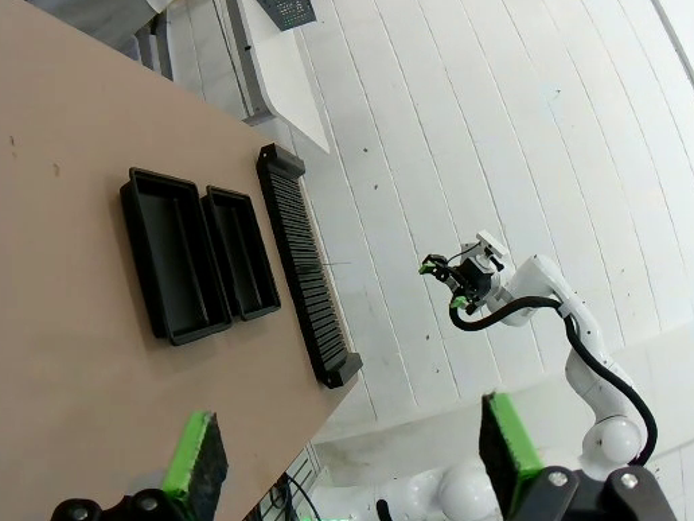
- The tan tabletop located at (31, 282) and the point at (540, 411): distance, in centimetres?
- approximately 192.7 cm
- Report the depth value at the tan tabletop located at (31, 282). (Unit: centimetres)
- approximately 33.4 cm
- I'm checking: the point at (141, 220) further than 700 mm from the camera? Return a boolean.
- false
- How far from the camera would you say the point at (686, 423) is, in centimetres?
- approximately 162.5 cm
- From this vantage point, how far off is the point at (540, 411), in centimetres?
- approximately 183.6 cm
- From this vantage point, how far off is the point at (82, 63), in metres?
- approximately 0.460 m
